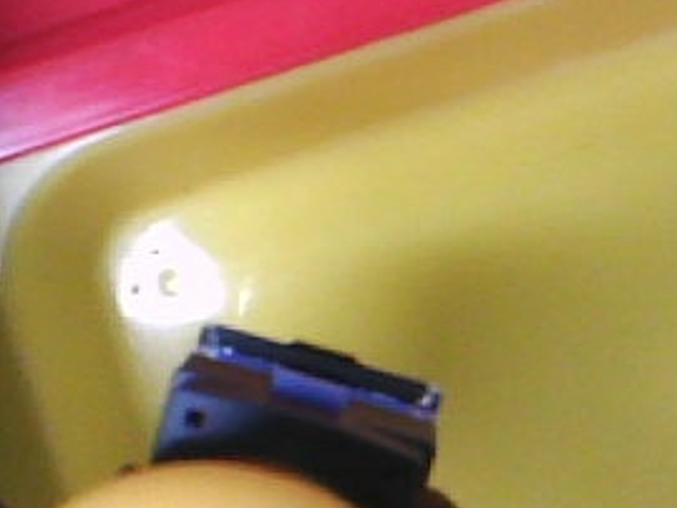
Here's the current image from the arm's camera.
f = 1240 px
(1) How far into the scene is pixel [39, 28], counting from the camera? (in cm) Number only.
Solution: 22.1
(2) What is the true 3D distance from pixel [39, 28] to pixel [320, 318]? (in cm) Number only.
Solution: 7.4
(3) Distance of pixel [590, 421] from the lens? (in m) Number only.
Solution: 0.232
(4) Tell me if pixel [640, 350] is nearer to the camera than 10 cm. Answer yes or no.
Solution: no
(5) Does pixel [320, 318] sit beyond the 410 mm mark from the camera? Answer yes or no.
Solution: no
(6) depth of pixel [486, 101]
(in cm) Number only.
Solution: 22.8
